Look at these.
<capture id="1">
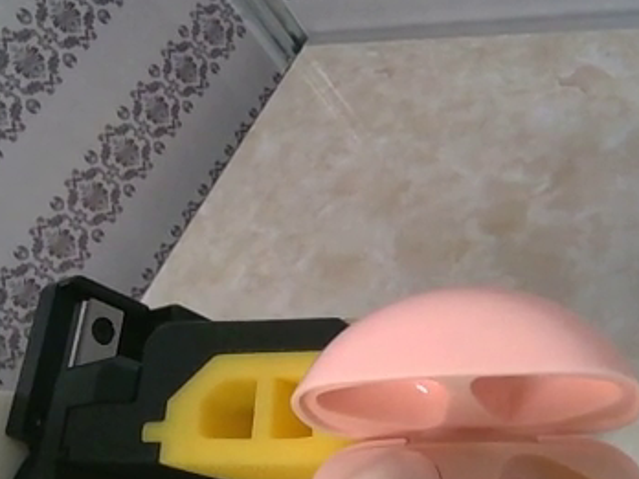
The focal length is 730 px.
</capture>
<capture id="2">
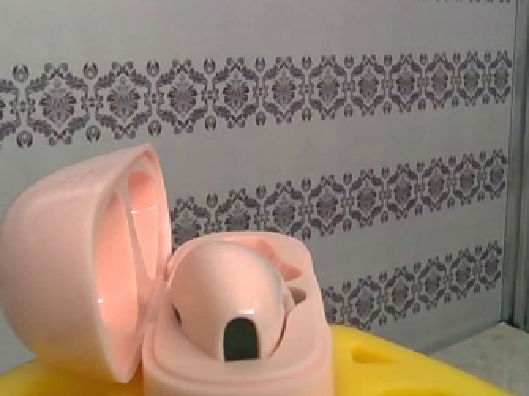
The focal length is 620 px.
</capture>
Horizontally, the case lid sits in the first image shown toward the right.
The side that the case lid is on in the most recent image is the left.
